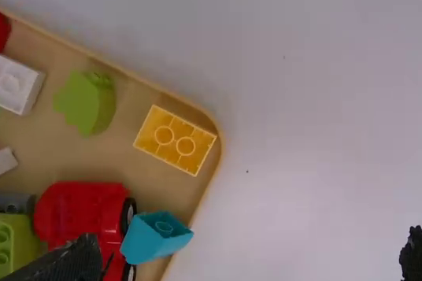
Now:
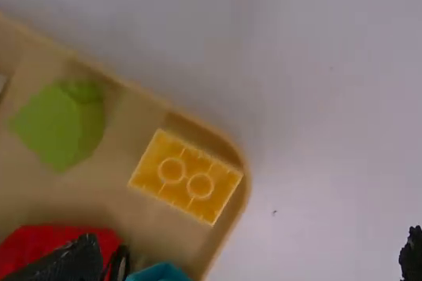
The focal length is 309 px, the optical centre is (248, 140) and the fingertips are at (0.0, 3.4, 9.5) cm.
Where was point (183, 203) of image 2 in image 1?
[173, 159]
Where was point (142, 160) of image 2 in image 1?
[143, 128]
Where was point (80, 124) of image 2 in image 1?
[99, 102]
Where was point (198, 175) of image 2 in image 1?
[184, 138]
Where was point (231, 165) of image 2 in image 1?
[208, 131]
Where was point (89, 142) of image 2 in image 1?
[105, 116]
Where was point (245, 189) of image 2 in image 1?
[221, 150]
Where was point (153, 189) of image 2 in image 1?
[151, 149]
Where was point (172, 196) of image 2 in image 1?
[165, 154]
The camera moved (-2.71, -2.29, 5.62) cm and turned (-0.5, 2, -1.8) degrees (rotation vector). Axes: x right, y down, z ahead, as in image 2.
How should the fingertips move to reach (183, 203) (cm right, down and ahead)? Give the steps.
Match in image 1: (173, 159)
Lens distortion: small
Without the rotation = (173, 159) rotated by (0.5, -2, 1.8) degrees = (161, 154)
Parallax in y = 154 - 203 = -49 px
Pixels from centre = 154 - 140 = 14 px
Depth = (focal length · move down - pixels from centre · move ahead) / parallax = (309 · (-2.29) - 14 · 5.62) / (-49) = (-707.61 - 78.68) / (-49) = -786.29 / (-49) = 16.0 cm
Right of the camera = (x - centre x) · depth / focal length = (183 - 248) · 16.0 / 309 = -3.4 cm
Down from the camera = (y - centre y) · depth / focal length = (203 - 140) · 16.0 / 309 = 3.3 cm
From the fingertips = (right, down, depth) - fingertips = (-3.4, 3.3, 16.0) - (0.0, 3.4, 9.5) = (-3.4, -0.1, 6.5) cm
Would closing now pinch that exact spot? no
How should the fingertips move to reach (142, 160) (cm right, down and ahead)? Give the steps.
Match in image 1: (143, 128)
Lens distortion: small
Without the rotation = (143, 128) rotated by (0.5, -2, 1.8) degrees = (131, 122)
Parallax in y = 122 - 160 = -38 px
Pixels from centre = 122 - 140 = -18 px
Depth = (focal length · move down - pixels from centre · move ahead) / parallax = (309 · (-2.29) - (-18) · 5.62) / (-38) = (-707.61 - (-101.16)) / (-38) = -606.45 / (-38) = 16.0 cm
Right of the camera = (x - centre x) · depth / focal length = (142 - 248) · 16.0 / 309 = -5.5 cm
Down from the camera = (y - centre y) · depth / focal length = (160 - 140) · 16.0 / 309 = 1.0 cm
From the fingertips = (right, down, depth) - fingertips = (-5.5, 1.0, 16.0) - (0.0, 3.4, 9.5) = (-5.5, -2.4, 6.5) cm
Would closing now pinch that exact spot? no
